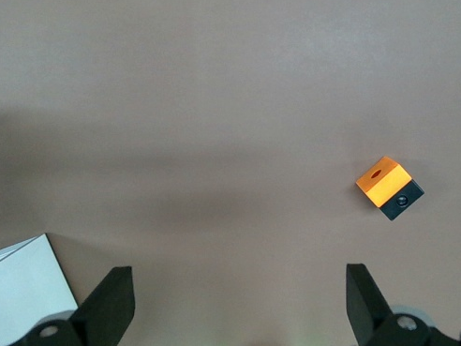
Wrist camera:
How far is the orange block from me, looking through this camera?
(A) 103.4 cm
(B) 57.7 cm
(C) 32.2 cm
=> B
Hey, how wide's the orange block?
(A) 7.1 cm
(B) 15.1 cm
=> A
